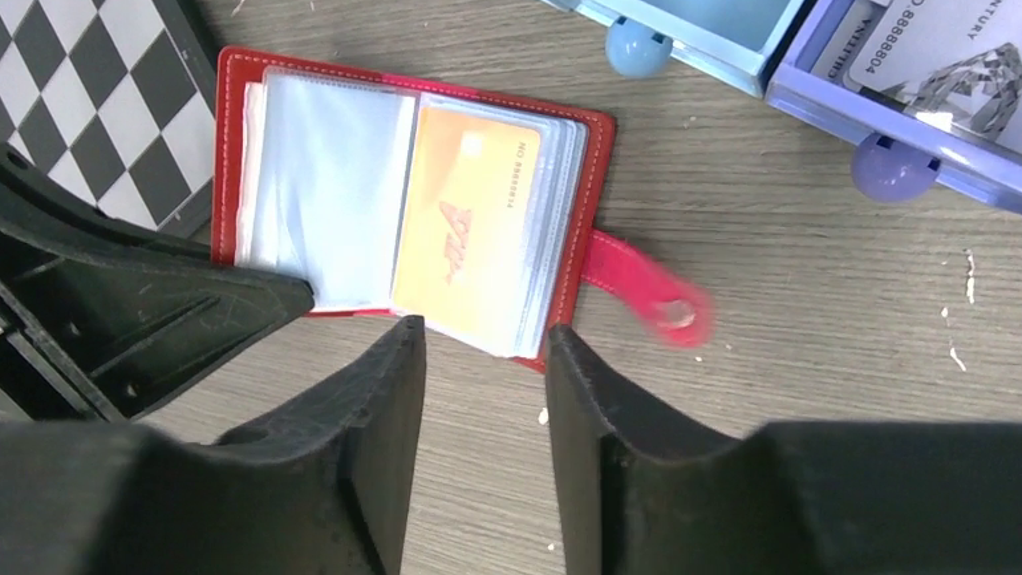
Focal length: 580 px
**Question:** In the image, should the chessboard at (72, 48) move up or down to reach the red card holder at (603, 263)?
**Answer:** down

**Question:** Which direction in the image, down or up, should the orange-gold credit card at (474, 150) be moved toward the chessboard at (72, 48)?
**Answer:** up

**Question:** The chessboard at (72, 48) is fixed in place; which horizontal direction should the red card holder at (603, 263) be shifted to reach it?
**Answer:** left

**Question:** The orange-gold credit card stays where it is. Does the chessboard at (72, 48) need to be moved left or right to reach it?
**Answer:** right

